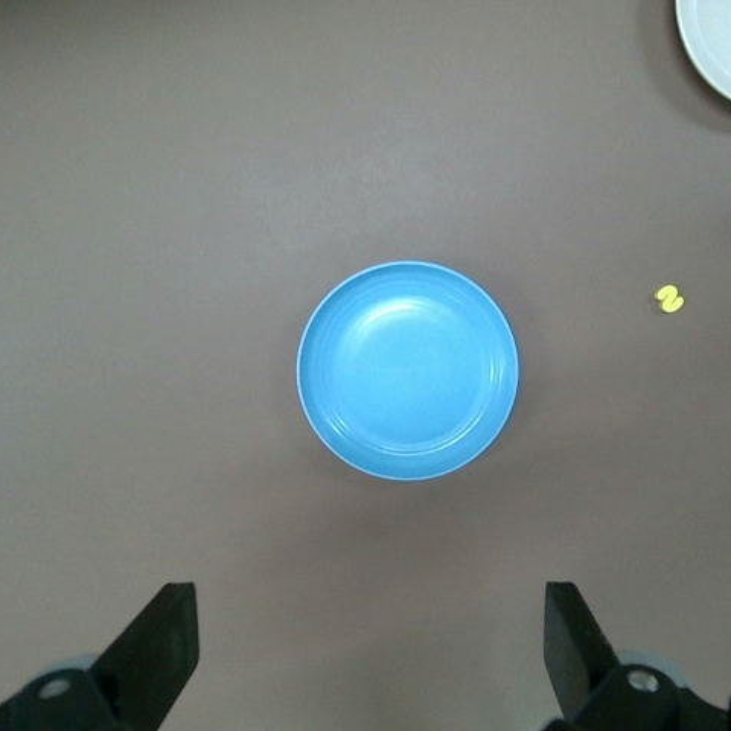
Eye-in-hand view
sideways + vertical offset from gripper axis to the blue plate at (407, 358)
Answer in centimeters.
right 0.7 and up 4.1
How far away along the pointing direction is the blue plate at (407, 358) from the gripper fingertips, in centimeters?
38.4
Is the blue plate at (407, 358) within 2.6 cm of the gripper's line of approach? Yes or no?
No.
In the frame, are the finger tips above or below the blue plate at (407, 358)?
Below.
